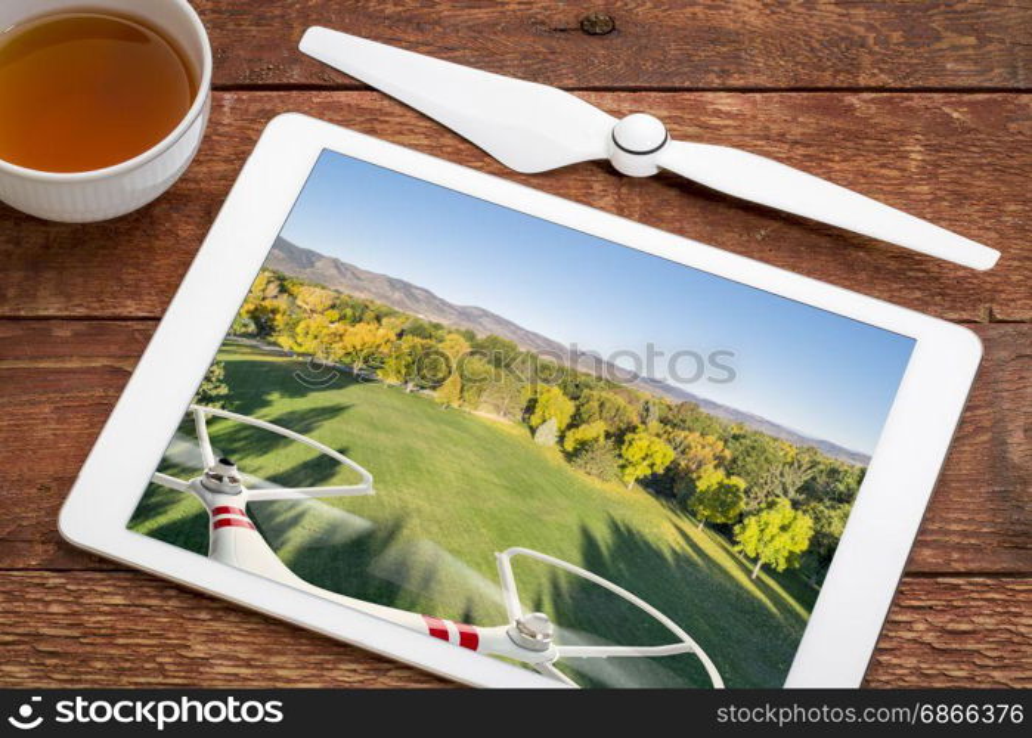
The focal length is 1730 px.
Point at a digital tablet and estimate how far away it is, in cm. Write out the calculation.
Position in the image: (518, 433)
Edge pixels: (135, 374), (924, 499)
Apparent size = sqrt((924 - 135)**2 + (499 - 374)**2) = 799 px
Actual size ~ 24.8 cm
Distance from the camera = focal length * actual size / apparent size = 1730 * 24.8 / 799 = 53.7 cm
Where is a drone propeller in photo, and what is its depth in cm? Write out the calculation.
Position in the image: (631, 145)
Edge pixels: (306, 50), (997, 257)
Apparent size = sqrt((997 - 306)**2 + (257 - 50)**2) = 721 px
Actual size ~ 23.6 cm
Distance from the camera = focal length * actual size / apparent size = 1730 * 23.6 / 721 = 56.6 cm
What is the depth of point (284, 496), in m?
0.53
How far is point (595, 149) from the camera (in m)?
0.57
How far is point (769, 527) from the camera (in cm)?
52.8
